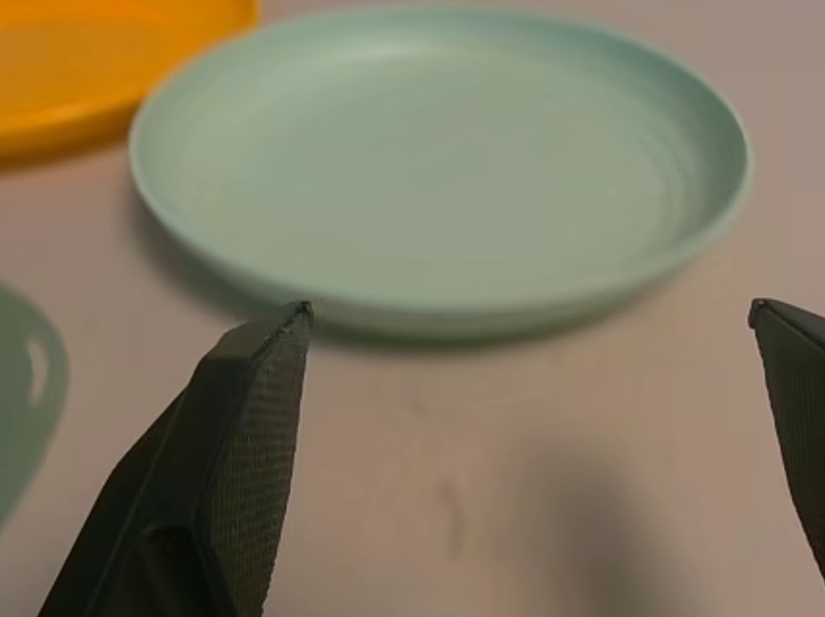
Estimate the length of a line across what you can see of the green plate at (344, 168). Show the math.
True size: about 17.6 cm
Opposite edges: (127, 157), (742, 189)
Size in pixels = sqrt((742 - 127)^2 + (189 - 157)^2) = 616 px
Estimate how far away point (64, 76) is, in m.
0.30
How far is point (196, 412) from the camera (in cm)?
9.3
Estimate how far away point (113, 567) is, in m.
0.07
